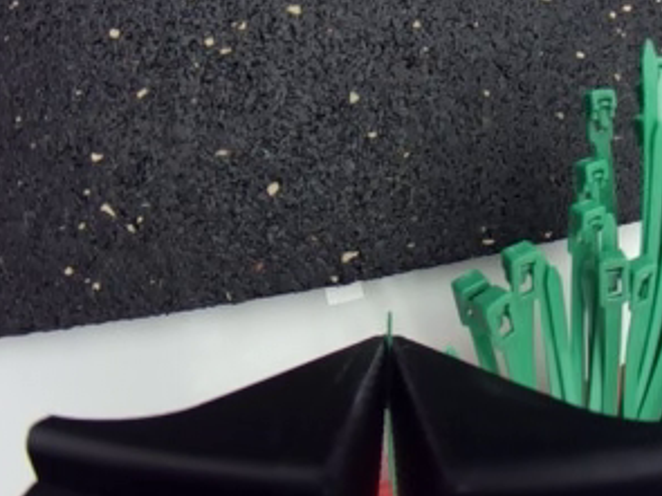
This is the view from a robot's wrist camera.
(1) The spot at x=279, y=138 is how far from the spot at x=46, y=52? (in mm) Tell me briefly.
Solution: Estimated: 106 mm.
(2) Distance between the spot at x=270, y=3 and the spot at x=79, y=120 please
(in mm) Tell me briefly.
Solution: About 88 mm, straight-line.
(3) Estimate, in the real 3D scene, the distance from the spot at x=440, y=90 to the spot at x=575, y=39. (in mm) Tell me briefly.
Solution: Roughly 76 mm in a straight line.
